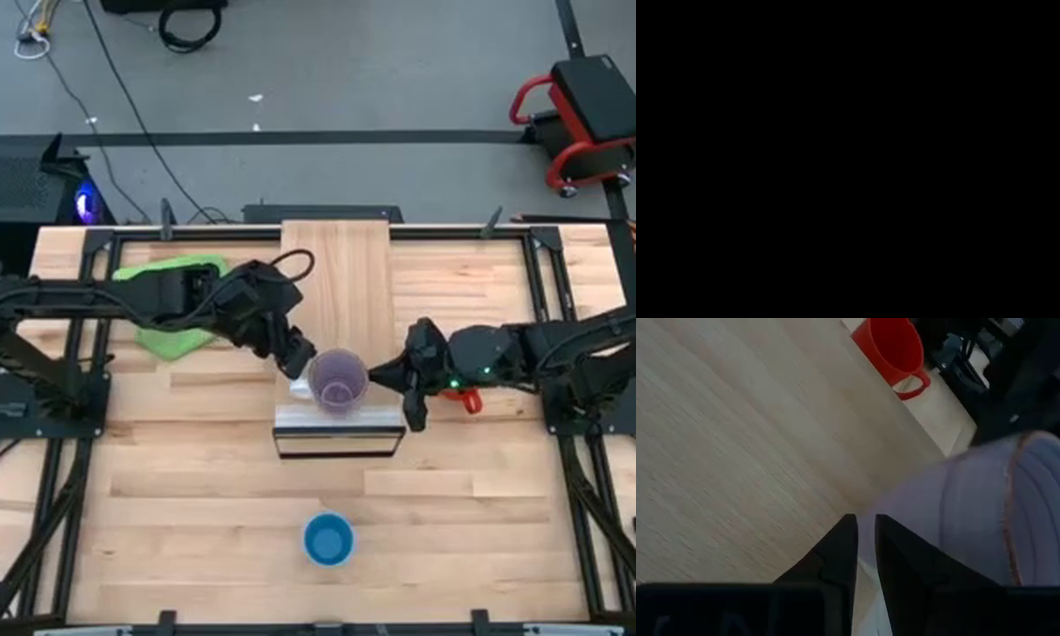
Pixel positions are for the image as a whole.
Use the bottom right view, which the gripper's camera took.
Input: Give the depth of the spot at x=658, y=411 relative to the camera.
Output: 0.135 metres.
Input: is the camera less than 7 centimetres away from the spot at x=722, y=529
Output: No.
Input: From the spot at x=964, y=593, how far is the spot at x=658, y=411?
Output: 0.151 metres.
